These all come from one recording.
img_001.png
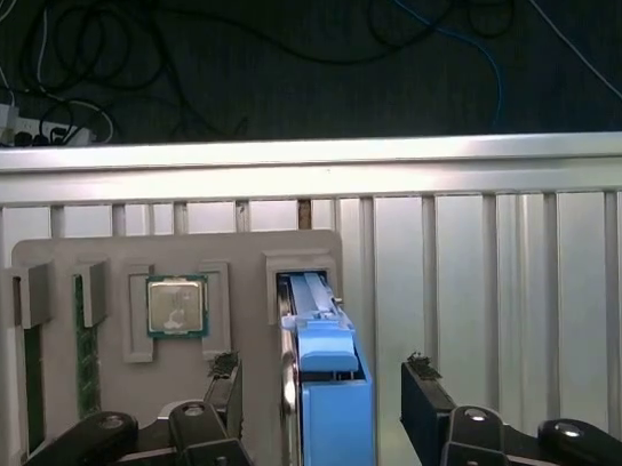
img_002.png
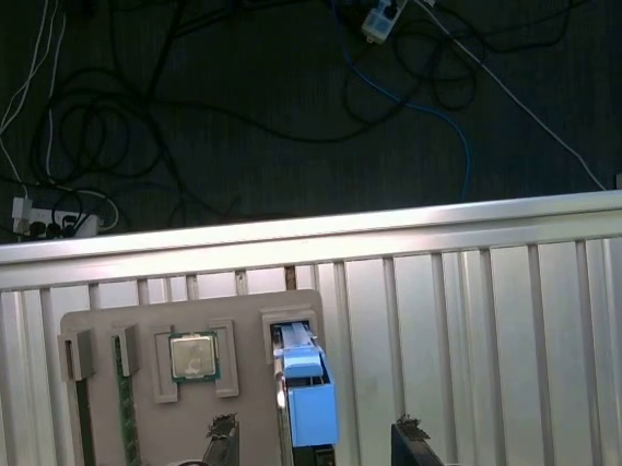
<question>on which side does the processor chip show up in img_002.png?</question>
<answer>left</answer>
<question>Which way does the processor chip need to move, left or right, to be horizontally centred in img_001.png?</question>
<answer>right</answer>
